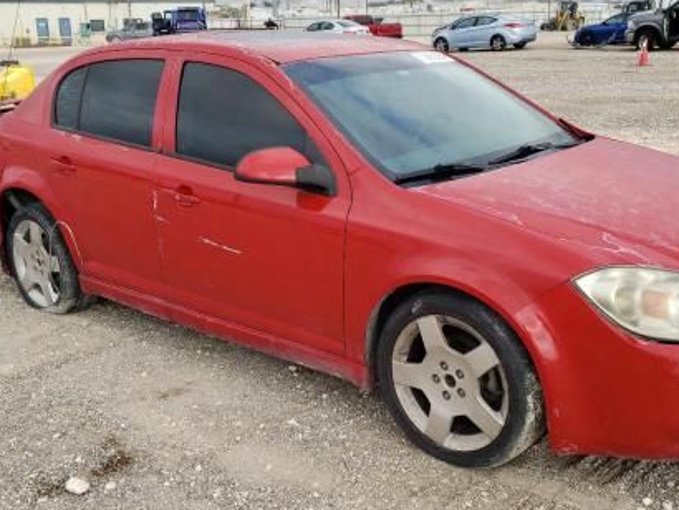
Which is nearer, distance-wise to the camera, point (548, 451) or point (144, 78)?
point (548, 451)

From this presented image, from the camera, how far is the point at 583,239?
2905 mm

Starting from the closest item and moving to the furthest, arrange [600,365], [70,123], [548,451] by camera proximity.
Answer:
[600,365] → [548,451] → [70,123]

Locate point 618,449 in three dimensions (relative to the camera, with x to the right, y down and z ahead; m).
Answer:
(0.93, 0.65, 2.89)

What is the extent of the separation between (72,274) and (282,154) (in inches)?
77.5

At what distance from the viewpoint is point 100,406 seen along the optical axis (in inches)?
157

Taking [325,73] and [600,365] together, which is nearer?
[600,365]

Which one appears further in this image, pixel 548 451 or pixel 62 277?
pixel 62 277

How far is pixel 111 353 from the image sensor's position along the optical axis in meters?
4.59

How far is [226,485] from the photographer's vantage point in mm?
3280

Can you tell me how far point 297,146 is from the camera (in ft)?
11.9

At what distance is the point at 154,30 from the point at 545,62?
2308cm

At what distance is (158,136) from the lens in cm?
422

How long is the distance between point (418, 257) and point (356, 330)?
0.47 metres

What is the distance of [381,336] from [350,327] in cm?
16

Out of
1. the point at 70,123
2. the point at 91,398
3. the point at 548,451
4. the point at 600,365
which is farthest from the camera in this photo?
the point at 70,123

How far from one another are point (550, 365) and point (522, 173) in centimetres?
93

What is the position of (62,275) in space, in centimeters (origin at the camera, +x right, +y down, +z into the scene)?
(-153, 11, 497)

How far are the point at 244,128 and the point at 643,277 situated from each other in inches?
74.1

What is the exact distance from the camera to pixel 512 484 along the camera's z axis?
3.16 meters

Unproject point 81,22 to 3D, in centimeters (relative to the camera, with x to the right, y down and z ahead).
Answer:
(-2217, -2009, 7778)

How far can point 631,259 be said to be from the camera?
282cm

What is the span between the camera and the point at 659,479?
311 cm
